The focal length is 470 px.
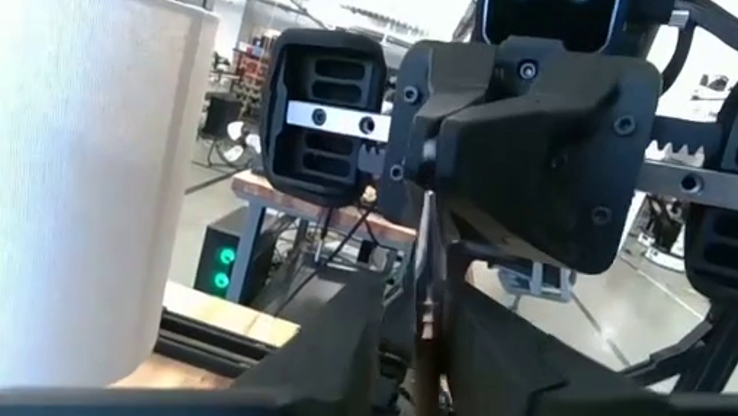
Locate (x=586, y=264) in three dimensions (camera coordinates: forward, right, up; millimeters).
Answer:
(126, 59, -15)

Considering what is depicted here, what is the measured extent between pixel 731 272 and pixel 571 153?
0.061 metres

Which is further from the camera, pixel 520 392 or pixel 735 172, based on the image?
pixel 735 172

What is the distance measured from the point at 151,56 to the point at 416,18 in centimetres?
533.1

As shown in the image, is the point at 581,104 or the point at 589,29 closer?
the point at 581,104

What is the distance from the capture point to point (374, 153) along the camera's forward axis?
16.9cm

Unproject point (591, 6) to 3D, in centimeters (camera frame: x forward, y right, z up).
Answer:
(15.1, 7.2, 6.5)

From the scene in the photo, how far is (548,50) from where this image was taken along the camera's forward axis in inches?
5.29

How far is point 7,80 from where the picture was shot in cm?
21.5

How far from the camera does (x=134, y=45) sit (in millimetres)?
239

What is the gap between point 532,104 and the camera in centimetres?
10.5

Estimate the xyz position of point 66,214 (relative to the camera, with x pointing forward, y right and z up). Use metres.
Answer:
(0.248, -0.160, -0.004)

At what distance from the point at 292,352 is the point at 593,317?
4510mm

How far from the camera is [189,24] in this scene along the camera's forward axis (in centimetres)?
26.2

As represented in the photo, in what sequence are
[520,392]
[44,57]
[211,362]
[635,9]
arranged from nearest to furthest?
[520,392]
[635,9]
[44,57]
[211,362]

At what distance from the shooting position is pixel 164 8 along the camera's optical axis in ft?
0.804

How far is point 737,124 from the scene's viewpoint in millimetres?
128

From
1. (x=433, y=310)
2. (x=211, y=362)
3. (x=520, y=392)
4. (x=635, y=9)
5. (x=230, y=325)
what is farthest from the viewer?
(x=230, y=325)

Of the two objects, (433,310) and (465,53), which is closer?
(433,310)

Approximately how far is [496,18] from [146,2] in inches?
6.91

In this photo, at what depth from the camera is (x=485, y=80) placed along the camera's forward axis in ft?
0.421

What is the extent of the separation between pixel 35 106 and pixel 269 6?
18.283 feet

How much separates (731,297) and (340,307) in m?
0.117
